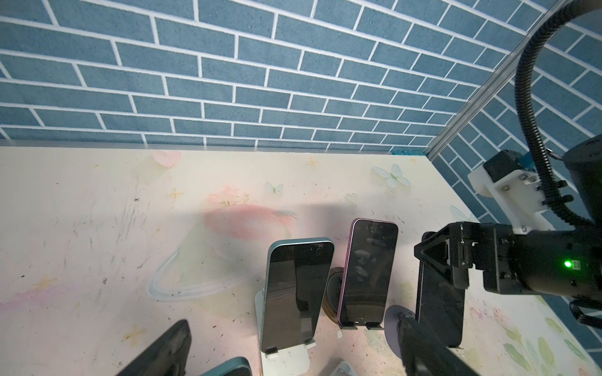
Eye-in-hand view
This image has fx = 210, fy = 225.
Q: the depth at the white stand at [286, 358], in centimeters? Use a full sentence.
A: The distance between the lens and the white stand at [286, 358] is 28.7 cm.
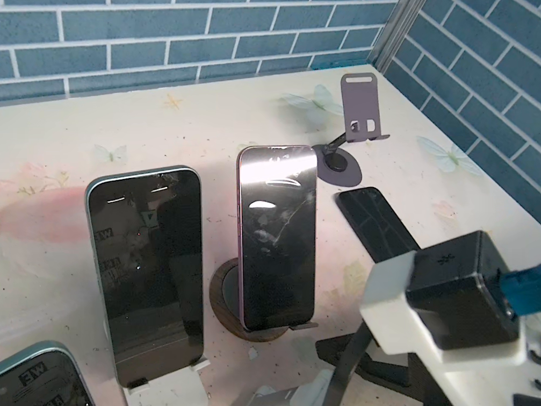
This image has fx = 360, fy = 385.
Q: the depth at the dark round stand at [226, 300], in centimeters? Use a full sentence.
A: The distance between the lens and the dark round stand at [226, 300] is 34.5 cm.
